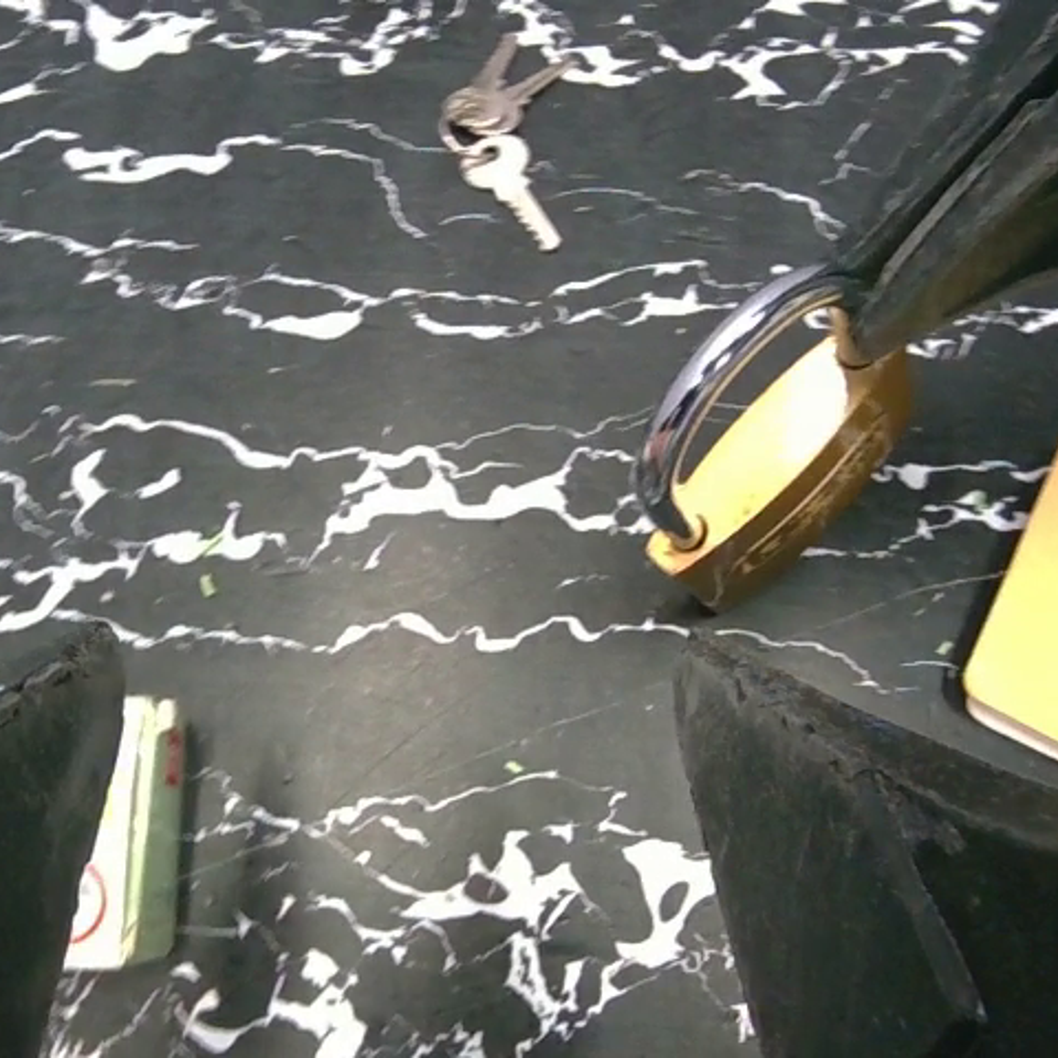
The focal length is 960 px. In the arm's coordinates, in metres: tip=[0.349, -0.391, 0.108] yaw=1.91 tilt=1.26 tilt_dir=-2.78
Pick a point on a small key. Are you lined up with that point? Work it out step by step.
Small key: at (497, 159)
Where the gripper would land, going straight down: (423, 748)
Gap right in the picture ~ 0.023 m
Gap up in the picture ~ 0.175 m
Picture right, in the arm's axes = (cos(yaw), sin(yaw)) = (cos(1.91), sin(1.91)) = (-0.333, 0.943)
Picture up, in the arm's axes = (-sin(yaw), cos(yaw)) = (-0.943, -0.333)
Move = gap right * picture right + gap up * picture up = 0.023 * (-0.333, 0.943) + 0.175 * (-0.943, -0.333) = (-0.173, -0.037) m
Target = tip + move = (0.349, -0.391) + (-0.173, -0.037) = (0.176, -0.428) m
Distance to move = sqrt((-0.173)**2 + (-0.037)**2) = 0.177 m
Lined up (within 0.02 m)? 0.177 >= 0.02, so no
